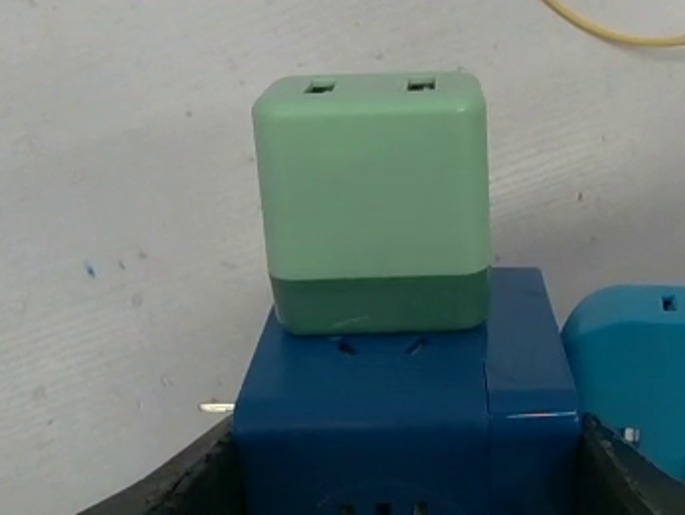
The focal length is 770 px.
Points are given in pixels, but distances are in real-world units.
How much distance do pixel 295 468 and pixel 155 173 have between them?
0.619ft

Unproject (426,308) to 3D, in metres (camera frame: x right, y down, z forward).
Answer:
(0.016, 0.009, 0.142)

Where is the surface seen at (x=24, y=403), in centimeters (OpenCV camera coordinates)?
(-10.8, 5.0, 28.1)

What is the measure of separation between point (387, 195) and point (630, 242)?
0.202 m

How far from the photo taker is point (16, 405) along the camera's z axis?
0.281 m

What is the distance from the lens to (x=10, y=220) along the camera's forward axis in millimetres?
290

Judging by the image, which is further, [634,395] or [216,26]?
[216,26]

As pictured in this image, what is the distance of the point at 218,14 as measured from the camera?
30.6 centimetres

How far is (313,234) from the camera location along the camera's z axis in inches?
5.42

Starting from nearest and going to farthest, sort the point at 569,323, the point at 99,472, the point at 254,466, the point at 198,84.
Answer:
the point at 254,466 → the point at 569,323 → the point at 99,472 → the point at 198,84

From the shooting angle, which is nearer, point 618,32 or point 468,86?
point 468,86

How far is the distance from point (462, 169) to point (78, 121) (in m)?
0.203

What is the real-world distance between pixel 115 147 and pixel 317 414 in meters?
0.197

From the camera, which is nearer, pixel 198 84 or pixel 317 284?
pixel 317 284

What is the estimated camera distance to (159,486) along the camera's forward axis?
11.0 centimetres

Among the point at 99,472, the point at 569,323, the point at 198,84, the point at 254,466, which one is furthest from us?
the point at 198,84

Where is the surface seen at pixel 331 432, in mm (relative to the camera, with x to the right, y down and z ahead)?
(-2, 29, 126)

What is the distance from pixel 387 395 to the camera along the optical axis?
12.9 cm

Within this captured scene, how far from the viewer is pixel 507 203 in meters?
0.303

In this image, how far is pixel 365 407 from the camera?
12.7 cm

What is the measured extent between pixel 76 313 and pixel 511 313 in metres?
0.184

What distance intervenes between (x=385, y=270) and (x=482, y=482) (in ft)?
0.133

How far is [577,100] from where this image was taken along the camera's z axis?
311 millimetres
